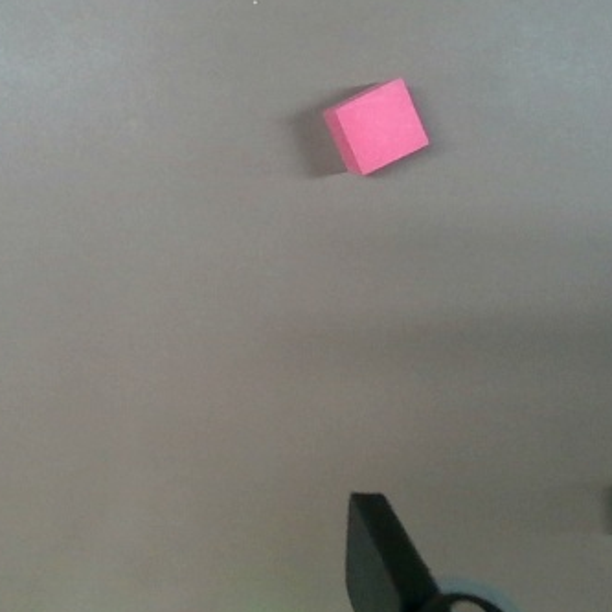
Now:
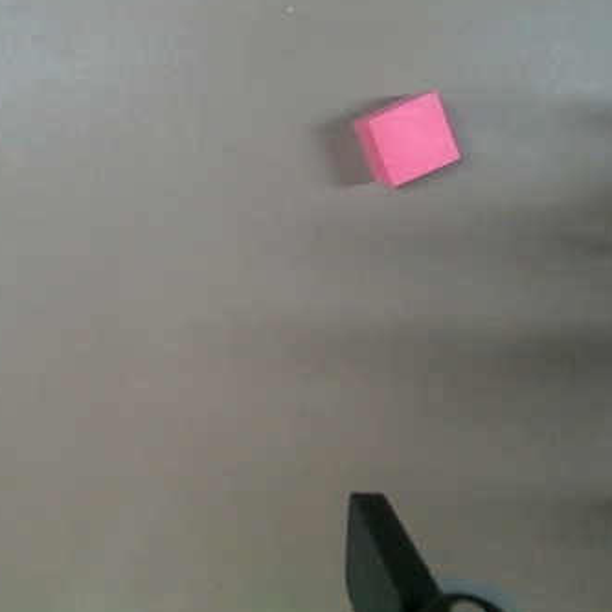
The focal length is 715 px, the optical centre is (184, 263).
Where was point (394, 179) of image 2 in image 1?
[364, 167]
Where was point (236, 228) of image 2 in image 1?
[210, 223]
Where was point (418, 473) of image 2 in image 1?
[404, 463]
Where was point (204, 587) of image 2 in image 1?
[195, 585]
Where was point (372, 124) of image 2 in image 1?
[339, 112]
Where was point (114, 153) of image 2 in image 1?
[86, 152]
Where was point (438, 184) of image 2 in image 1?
[411, 172]
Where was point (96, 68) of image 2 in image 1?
[64, 69]
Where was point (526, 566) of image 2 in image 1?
[517, 554]
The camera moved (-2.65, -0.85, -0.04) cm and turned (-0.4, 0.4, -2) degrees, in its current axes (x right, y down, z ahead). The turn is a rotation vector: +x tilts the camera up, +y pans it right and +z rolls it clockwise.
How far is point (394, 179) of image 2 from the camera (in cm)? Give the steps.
Same point in image 1: (364, 167)
Lens distortion: small
With the camera's turn undone = (364, 167) rotated by (0.4, -0.4, 2) degrees = (362, 168)
Parallax in x = 362 − 394 = -32 px
Pixels from centre = 362 − 184 = 178 px
Depth = (focal length × move right − pixels from centre × move ahead) ÷ parallax = (715 × (-2.65) − 178 × (-0.04)) ÷ (-32) = (-1894.75 − (-7.12)) ÷ (-32) = -1887.63 ÷ (-32) = 59.0 cm
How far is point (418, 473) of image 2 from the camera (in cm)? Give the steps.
Same point in image 1: (404, 463)
Lens distortion: small
With the camera's turn undone = (404, 463) rotated by (0.4, -0.4, 2) degrees = (391, 465)
Parallax in x = 391 − 418 = -27 px
Pixels from centre = 391 − 184 = 207 px
Depth = (focal length × move right − pixels from centre × move ahead) ÷ parallax = (715 × (-2.65) − 207 × (-0.04)) ÷ (-27) = (-1894.75 − (-8.28)) ÷ (-27) = -1886.47 ÷ (-27) = 69.9 cm
